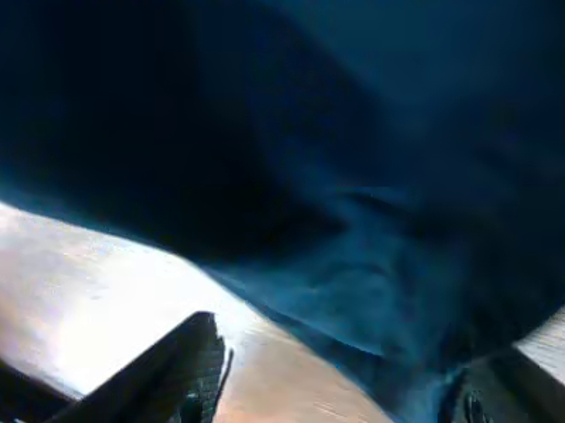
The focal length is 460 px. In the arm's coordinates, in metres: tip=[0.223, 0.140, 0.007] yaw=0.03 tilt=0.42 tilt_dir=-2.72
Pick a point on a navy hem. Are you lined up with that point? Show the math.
Navy hem: at (378, 270)
Spot straight below the gripper: (360, 275)
Error right in the image ≈ 0.004 m
Error up in the image ≈ 0.003 m
Image right, in the arm's axes = (cos(yaw), sin(yaw)) = (cos(0.03), sin(0.03)) = (1.000, 0.030)
Image up, in the arm's axes = (-sin(yaw), cos(yaw)) = (-0.030, 1.000)
Move = error right * image right + error up * image up = 0.004 * (1.000, 0.030) + 0.003 * (-0.030, 1.000) = (0.004, 0.003) m
Goal = tip + move = (0.223, 0.140) + (0.004, 0.003) = (0.227, 0.143) m
Length of the move = sqrt(0.004^2 + 0.003^2) = 0.005 m
Lined up (within 0.02 m)? 0.005 < 0.02, so yes
